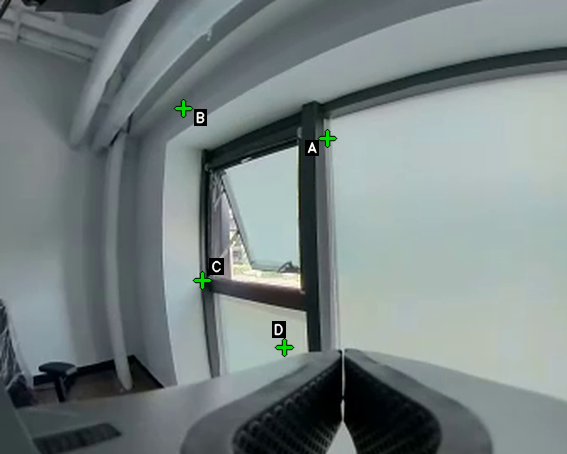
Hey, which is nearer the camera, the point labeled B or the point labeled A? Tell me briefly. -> The point labeled A.
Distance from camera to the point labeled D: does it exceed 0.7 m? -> yes
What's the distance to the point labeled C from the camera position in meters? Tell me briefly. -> The depth is 1.61 m.
